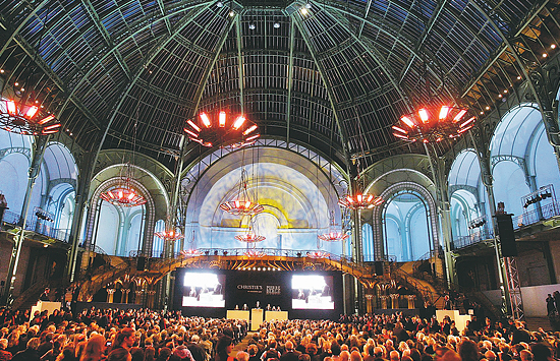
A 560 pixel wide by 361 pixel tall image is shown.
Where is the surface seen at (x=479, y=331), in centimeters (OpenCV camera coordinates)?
(849, 644, 1638)

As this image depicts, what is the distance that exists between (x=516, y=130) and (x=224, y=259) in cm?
2479

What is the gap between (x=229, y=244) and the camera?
141 ft

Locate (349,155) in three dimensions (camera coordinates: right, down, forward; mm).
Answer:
(6569, -2393, 36072)

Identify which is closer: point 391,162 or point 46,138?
point 46,138

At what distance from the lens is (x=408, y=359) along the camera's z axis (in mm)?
6307

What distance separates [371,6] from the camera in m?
25.0

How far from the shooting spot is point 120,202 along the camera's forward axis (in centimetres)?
2359

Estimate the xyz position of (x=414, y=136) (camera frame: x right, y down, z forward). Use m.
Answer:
(6.82, -2.21, 19.40)

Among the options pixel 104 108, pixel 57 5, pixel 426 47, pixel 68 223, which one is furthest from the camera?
pixel 68 223

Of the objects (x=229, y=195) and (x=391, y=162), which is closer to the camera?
(x=391, y=162)

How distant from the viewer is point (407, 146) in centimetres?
3441

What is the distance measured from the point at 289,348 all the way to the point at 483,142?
2302cm

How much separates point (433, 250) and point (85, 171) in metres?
30.0

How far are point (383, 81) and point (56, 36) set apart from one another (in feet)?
76.1

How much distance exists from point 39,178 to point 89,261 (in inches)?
319

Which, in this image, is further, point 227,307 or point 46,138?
point 227,307

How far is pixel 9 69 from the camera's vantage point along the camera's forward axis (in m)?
22.2

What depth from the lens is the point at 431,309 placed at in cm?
2408

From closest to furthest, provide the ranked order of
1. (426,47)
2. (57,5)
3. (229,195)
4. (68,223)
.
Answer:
1. (57,5)
2. (426,47)
3. (68,223)
4. (229,195)

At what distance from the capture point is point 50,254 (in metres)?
33.0

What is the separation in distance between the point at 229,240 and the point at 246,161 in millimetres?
9275

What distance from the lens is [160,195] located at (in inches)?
1464
